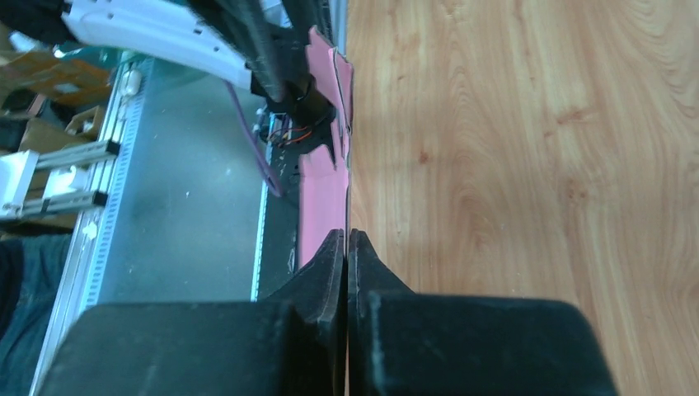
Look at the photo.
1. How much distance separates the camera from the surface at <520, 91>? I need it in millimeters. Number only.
425
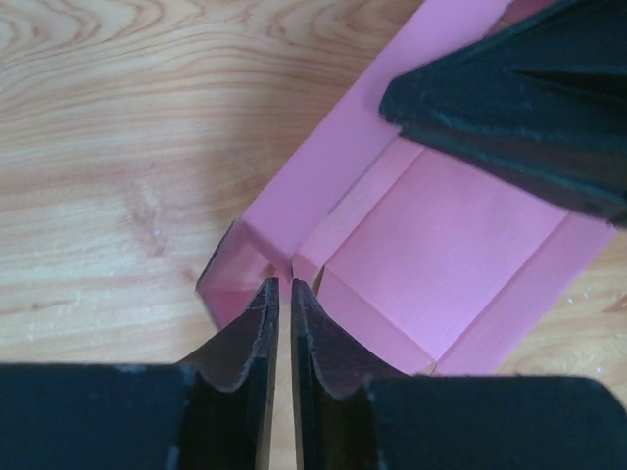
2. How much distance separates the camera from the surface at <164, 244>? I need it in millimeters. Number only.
208
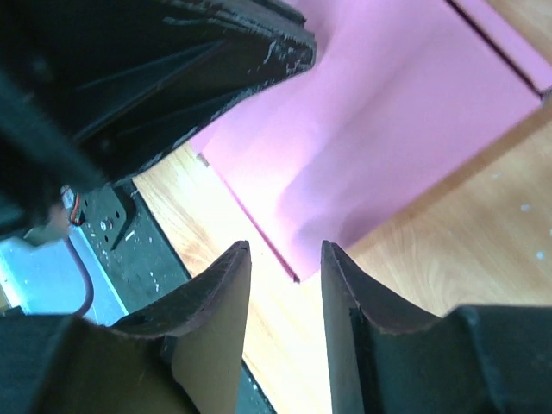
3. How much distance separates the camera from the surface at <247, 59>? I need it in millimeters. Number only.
107
